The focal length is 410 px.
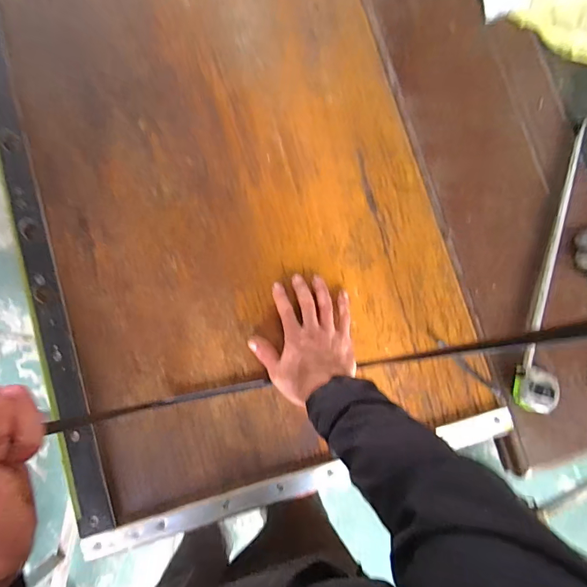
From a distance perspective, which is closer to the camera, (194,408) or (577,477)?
(194,408)

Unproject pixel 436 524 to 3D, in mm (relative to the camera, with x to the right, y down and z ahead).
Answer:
(105, 173, 305)

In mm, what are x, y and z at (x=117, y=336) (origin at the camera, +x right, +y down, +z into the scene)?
(-262, 65, 590)

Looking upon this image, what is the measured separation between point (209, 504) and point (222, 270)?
34.3 centimetres

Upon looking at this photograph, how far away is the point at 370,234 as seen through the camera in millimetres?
670

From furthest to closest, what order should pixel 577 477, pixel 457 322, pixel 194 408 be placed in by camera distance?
pixel 577 477, pixel 457 322, pixel 194 408

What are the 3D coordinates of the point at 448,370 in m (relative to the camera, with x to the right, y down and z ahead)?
(0.234, 0.119, 0.637)

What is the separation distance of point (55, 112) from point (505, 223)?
726 millimetres

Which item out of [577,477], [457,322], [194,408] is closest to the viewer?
[194,408]

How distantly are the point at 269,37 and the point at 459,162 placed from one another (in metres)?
0.374

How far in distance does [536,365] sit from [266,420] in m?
0.411

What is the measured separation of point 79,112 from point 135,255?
24.8 cm

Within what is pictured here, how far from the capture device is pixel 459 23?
0.756 meters

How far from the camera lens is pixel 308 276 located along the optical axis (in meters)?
0.642

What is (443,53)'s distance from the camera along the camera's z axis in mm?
739

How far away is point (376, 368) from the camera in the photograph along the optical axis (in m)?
0.623

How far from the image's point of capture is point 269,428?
1.953 ft

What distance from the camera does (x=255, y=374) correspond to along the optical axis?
61.0cm

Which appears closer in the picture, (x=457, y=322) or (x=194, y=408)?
(x=194, y=408)

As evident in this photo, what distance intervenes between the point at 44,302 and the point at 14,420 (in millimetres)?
416

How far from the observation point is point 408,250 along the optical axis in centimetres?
67.0

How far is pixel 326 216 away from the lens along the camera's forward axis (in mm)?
669

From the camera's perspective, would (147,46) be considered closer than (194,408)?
No
